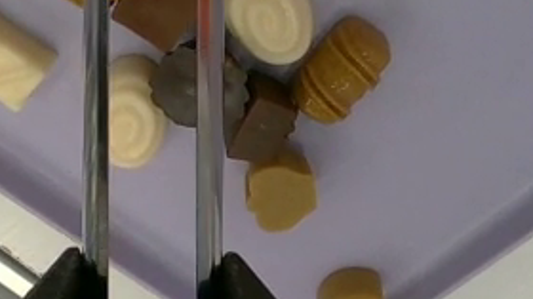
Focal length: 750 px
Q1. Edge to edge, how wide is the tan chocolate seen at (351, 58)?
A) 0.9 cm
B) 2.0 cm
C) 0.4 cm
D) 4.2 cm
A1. B)

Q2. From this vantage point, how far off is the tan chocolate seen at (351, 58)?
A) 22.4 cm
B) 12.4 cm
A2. A)

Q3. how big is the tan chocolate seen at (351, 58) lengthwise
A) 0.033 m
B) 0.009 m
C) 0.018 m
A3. A)

